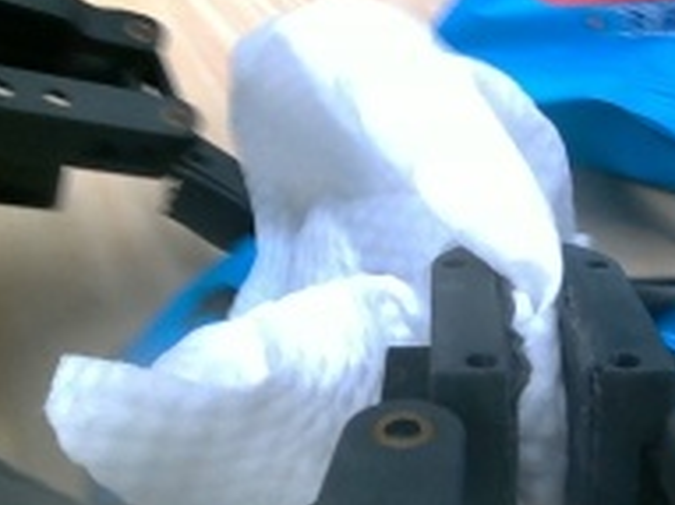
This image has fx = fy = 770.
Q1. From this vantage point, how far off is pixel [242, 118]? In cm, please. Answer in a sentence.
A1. I'd say 12.8 centimetres.

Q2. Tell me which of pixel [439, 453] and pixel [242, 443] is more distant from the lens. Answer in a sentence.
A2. Pixel [242, 443] is more distant.

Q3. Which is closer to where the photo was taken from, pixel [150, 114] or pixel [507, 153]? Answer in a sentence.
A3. That's pixel [507, 153].

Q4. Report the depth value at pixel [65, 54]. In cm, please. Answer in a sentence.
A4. Its depth is about 17.2 centimetres.

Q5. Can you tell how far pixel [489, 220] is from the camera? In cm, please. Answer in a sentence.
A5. It's about 9.8 centimetres away.

